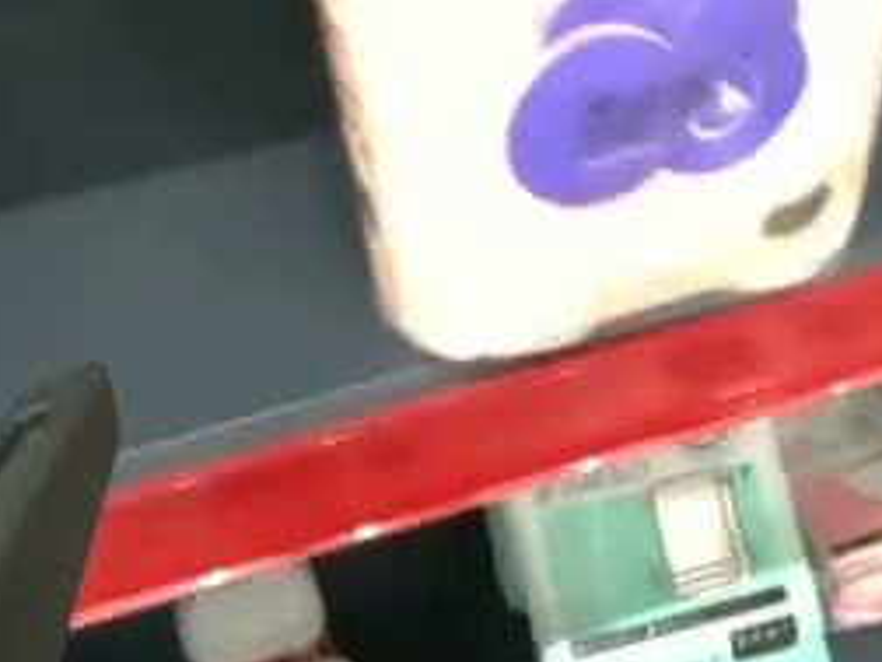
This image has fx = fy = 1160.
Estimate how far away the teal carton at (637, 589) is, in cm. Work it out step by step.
True span ≈ 17.1 cm
Opposite edges: (530, 621), (799, 542)
Apparent span = sqrt((799 - 530)^2 + (621 - 542)^2) = 280 px
Depth = focal length * true span / apparent span = 1160 * 17.1 / 280 = 70.8 cm
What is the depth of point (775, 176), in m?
0.33
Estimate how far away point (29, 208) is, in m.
0.41
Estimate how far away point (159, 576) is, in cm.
35.2
